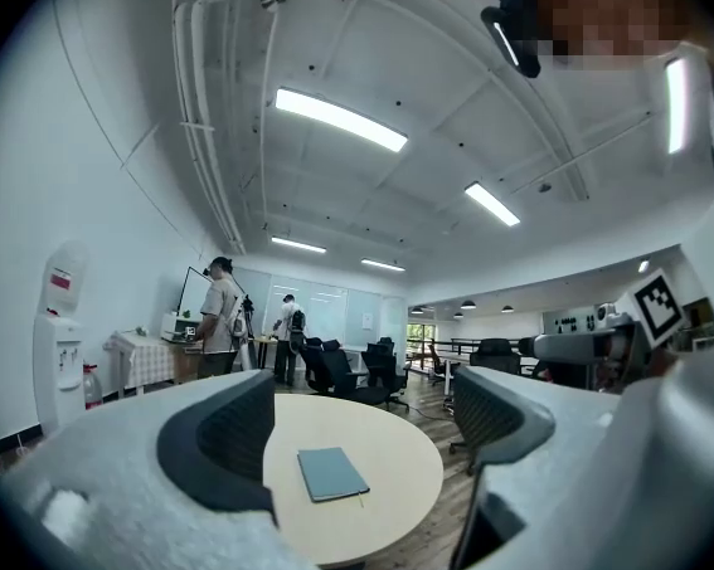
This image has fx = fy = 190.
Between the spot at (452,334) and the spot at (447,433), the lens is nearest to the spot at (447,433).
Between the spot at (471,261) and the spot at (487,330), the lens is nearest to the spot at (471,261).
Between the spot at (218,156) and the spot at (363,273), the lens is nearest to the spot at (218,156).
Looking through the camera, the spot at (307,297) is about 4.98 m away.
The real-world distance between the spot at (307,297) and the spot at (447,433) is approximately 4.23 m.
